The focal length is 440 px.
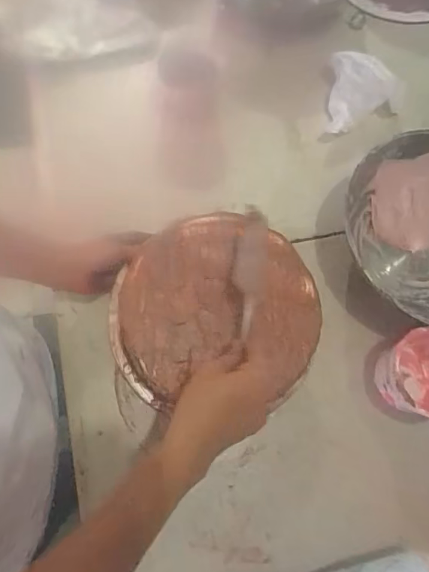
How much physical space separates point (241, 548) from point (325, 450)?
0.447 feet

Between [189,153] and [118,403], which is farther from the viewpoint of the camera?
[189,153]

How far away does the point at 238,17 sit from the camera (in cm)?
69.9

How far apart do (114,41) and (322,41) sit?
1.077 feet

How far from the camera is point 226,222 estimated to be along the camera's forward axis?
0.480 metres

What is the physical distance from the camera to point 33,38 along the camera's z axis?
0.619m

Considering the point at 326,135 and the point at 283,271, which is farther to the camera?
the point at 326,135

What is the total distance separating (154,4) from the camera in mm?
697

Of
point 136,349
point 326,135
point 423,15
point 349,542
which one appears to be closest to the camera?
point 136,349

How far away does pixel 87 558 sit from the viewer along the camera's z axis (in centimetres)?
29.0

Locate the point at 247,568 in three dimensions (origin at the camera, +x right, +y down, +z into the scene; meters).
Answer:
(0.033, 0.285, 0.467)

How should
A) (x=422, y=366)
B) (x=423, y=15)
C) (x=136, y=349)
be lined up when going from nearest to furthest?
(x=136, y=349) < (x=422, y=366) < (x=423, y=15)

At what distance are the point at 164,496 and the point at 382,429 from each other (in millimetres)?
309

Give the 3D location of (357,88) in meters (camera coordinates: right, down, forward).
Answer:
(0.199, -0.276, 0.610)

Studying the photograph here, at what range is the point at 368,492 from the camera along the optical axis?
50.5cm

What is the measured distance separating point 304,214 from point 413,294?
16.8 centimetres

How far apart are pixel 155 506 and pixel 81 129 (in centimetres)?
51.6

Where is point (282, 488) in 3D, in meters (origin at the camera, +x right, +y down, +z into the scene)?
(0.073, 0.221, 0.501)

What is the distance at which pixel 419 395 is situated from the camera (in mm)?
530

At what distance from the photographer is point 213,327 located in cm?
44.8

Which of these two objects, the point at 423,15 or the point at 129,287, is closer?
the point at 129,287

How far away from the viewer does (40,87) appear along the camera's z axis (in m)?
0.620

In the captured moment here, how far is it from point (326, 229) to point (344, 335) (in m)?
0.137
